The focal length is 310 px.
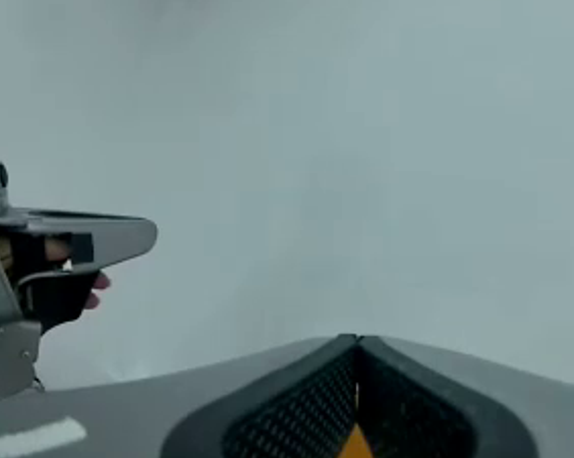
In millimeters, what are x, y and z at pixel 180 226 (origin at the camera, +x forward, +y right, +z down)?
(960, -327, -3)

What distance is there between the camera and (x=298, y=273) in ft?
2.494

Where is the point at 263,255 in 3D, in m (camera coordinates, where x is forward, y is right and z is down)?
(0.811, -0.061, 0.068)

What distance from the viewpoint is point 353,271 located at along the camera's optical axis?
69.1 centimetres

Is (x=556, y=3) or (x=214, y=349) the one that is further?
(x=214, y=349)

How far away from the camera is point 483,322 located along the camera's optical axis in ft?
1.792

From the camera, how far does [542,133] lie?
47.6 cm

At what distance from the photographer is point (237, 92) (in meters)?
0.876

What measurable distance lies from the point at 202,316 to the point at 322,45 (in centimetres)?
82.9

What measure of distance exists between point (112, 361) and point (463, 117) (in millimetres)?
1313

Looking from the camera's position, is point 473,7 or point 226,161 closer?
point 473,7

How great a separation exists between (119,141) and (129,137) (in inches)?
1.72

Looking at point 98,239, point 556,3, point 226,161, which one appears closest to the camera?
point 98,239

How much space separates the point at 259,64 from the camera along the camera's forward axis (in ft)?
2.763

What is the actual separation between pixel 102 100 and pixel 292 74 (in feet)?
2.195

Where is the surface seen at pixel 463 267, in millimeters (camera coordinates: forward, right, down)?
(570, 359, 89)

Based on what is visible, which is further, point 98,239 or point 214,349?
point 214,349

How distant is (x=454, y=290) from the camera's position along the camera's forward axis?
0.578 m

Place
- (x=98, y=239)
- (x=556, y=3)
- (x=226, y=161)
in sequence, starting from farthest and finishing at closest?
(x=226, y=161), (x=556, y=3), (x=98, y=239)

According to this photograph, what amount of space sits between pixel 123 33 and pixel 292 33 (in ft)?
2.161

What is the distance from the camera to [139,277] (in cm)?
105.2

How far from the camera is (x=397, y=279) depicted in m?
0.640

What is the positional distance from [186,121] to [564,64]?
107.4cm
